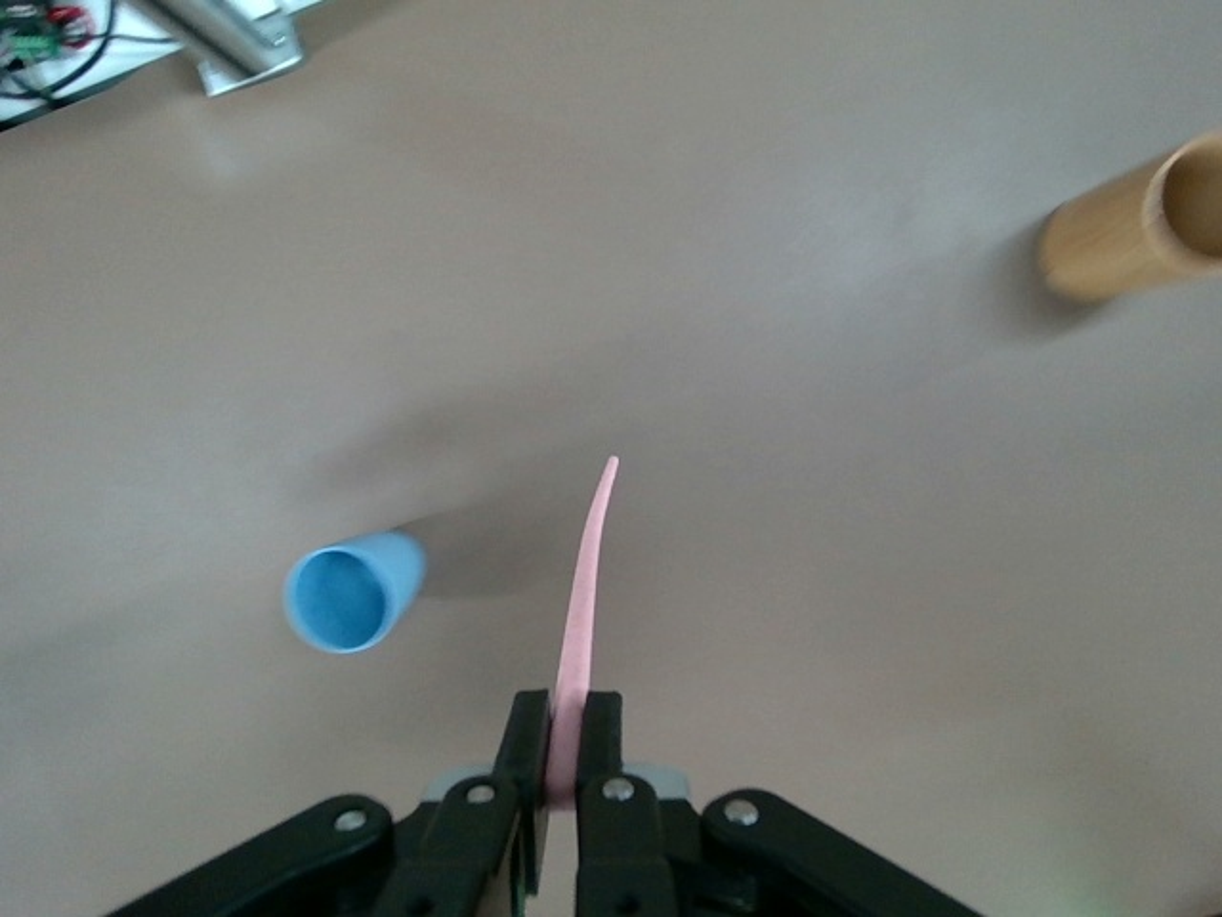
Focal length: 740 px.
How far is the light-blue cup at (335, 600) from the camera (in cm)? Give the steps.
Real size ≈ 11.1 cm
Opposite edges: (287, 616), (425, 571)
Apparent size = sqrt((425 - 287)^2 + (616 - 571)^2) = 145 px
Distance = focal length * real size / apparent size = 740 * 11.1 / 145 = 56.6 cm
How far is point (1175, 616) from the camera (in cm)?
58.4
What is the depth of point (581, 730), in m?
0.141
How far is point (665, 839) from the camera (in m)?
0.109
